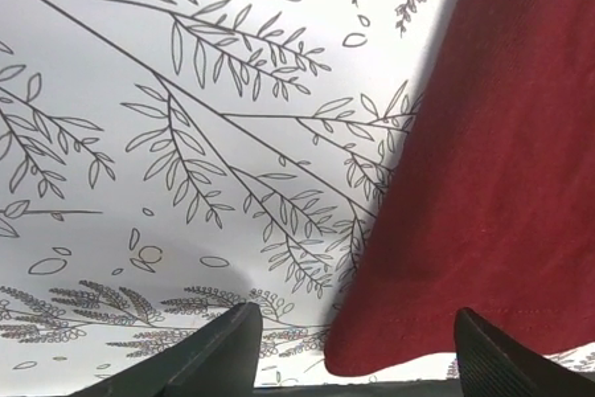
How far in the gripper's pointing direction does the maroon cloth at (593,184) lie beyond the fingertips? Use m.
0.035 m
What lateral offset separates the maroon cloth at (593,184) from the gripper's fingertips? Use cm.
7.3 cm to the right
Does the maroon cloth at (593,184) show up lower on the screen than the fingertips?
no
